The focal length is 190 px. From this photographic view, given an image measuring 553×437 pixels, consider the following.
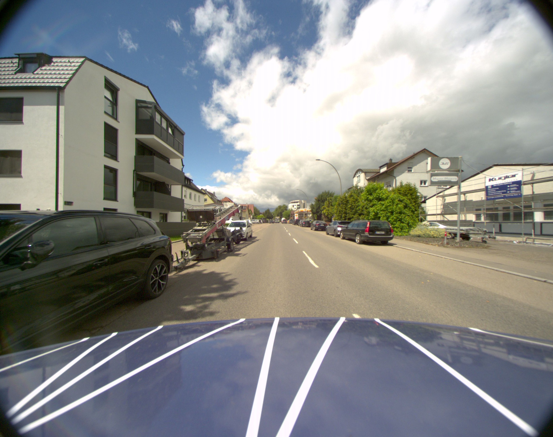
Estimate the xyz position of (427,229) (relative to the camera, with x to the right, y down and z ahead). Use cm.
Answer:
(1041, 59, 1353)

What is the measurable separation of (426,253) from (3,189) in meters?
21.5

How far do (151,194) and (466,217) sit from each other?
29.1 meters

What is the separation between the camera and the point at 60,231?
2400 mm

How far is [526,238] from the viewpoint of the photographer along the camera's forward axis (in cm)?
1420

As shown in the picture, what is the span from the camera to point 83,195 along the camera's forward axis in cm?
1115

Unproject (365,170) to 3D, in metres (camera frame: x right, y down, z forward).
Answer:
(18.22, -10.43, 40.47)

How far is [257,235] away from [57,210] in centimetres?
1371

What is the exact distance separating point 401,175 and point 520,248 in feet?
80.6

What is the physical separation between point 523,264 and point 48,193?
21.2m

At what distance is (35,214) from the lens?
10.0 meters

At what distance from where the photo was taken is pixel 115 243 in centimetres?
355

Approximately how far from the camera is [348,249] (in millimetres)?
10270

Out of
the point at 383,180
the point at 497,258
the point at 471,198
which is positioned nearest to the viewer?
the point at 497,258

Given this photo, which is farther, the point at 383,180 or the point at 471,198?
the point at 383,180

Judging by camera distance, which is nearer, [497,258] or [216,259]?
[216,259]

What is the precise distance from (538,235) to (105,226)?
24.4 metres

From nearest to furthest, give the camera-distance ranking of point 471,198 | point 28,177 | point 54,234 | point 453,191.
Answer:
point 54,234
point 28,177
point 471,198
point 453,191

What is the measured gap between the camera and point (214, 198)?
70635mm

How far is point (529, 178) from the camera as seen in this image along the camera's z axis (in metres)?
14.7

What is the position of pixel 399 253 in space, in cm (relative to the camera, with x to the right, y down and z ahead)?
(596, 159, 947)

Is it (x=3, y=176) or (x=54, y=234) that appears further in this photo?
(x=3, y=176)

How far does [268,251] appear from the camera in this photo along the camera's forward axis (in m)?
9.97
